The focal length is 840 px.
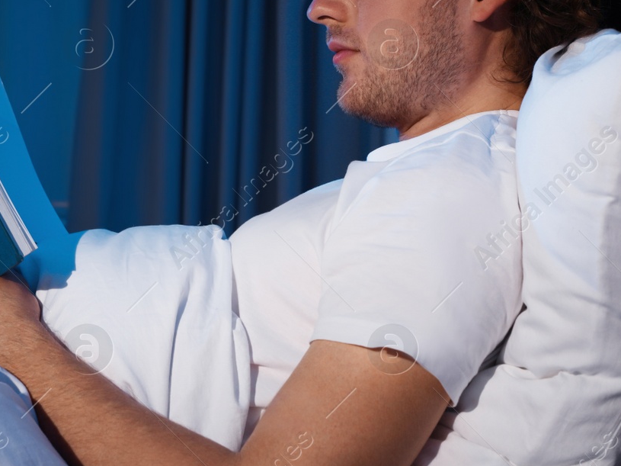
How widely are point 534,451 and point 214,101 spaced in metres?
1.61

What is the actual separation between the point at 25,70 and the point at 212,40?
483mm

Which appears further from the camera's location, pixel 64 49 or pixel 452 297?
pixel 64 49

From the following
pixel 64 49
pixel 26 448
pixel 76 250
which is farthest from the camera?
pixel 64 49

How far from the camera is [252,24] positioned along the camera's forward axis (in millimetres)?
2107

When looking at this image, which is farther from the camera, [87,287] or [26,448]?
[87,287]

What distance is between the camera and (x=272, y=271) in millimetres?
837

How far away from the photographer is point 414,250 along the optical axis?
694mm

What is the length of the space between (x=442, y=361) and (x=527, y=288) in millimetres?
102

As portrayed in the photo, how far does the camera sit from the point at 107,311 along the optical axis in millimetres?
828

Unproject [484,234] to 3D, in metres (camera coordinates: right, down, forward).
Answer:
(0.15, 0.00, 0.72)

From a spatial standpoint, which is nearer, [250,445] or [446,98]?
[250,445]

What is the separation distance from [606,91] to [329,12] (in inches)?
18.8

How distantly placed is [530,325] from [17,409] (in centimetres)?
42

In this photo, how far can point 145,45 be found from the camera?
6.91 ft

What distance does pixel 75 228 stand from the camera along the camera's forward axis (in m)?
2.04

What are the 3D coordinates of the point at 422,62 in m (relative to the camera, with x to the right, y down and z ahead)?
(0.13, -0.20, 1.01)

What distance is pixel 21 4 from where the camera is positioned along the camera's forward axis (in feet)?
6.66

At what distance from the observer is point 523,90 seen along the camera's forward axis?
101 centimetres

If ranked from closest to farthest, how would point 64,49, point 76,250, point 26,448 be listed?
point 26,448 < point 76,250 < point 64,49

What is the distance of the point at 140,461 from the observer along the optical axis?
0.68m

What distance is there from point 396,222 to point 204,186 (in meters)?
1.47

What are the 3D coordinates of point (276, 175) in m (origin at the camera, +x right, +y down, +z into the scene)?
(-0.09, -0.15, 2.16)
